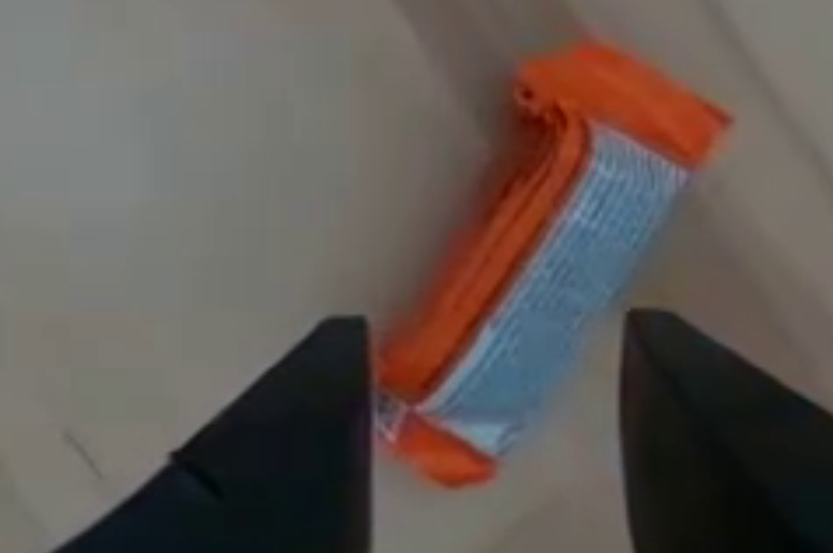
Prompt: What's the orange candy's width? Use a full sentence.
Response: Measured across, the orange candy comes to 3 cm.

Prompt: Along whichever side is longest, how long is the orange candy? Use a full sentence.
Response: Based on the photo, the length of the orange candy is estimated at 8 cm.

